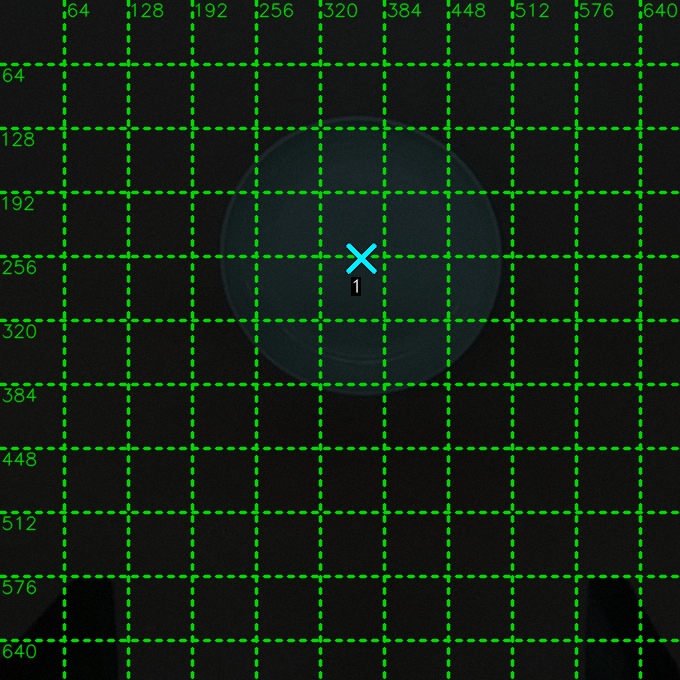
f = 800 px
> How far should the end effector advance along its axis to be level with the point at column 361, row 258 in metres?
0.424
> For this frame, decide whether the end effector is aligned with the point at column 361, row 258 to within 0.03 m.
Nope.
